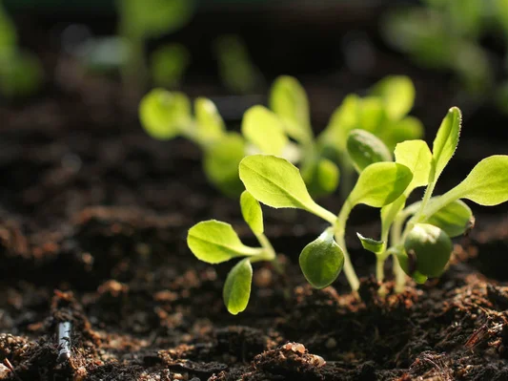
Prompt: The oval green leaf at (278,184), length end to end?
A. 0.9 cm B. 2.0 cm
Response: B

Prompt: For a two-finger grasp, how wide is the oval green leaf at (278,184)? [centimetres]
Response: 0.9 cm

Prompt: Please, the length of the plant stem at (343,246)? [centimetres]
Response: 1.6 cm

